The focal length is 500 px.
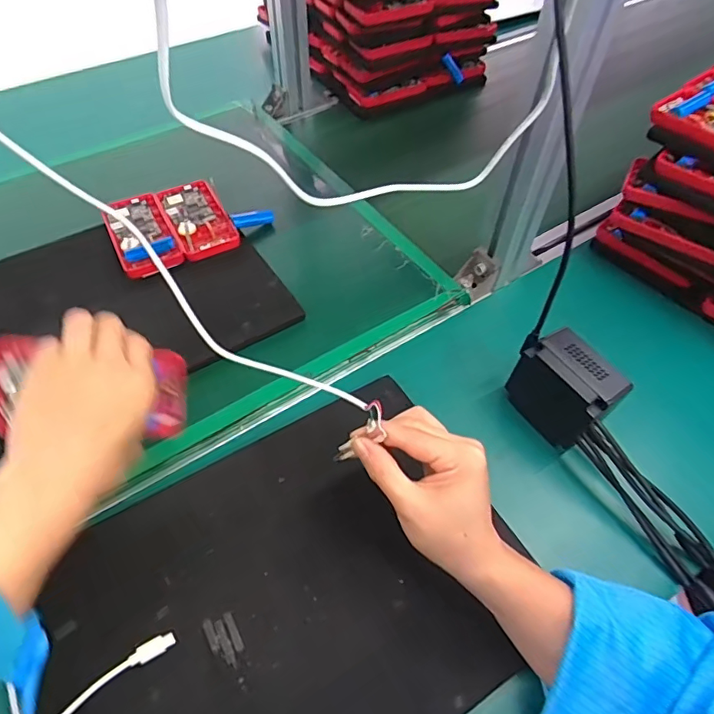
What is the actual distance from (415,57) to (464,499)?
2.430 feet

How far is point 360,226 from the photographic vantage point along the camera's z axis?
1.996 ft

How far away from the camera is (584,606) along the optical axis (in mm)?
314

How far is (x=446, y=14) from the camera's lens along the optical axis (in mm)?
771

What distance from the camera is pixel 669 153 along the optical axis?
50.3 centimetres

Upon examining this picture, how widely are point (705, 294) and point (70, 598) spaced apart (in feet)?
2.147

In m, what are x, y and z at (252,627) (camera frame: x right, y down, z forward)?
(-0.074, 0.192, 0.359)

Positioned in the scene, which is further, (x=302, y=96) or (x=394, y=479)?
(x=302, y=96)

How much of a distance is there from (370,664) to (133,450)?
0.710ft

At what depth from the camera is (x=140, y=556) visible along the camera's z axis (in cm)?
38.8

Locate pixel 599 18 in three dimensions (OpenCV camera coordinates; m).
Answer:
(0.170, -0.237, 0.354)

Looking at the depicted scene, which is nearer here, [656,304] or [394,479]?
[394,479]

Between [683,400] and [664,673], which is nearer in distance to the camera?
[664,673]

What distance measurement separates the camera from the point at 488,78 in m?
0.874

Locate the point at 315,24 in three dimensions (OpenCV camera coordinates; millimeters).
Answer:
(-68, -537, 817)

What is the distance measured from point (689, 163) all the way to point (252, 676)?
58.2 centimetres

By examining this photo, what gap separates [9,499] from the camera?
0.806ft

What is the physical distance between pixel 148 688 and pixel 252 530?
0.119m

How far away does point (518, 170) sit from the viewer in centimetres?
46.2

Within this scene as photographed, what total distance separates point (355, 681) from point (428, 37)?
2.775ft

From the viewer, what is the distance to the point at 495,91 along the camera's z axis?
871 mm

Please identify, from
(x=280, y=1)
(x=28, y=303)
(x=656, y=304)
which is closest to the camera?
(x=28, y=303)

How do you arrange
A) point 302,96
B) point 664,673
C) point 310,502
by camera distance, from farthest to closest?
point 302,96, point 310,502, point 664,673
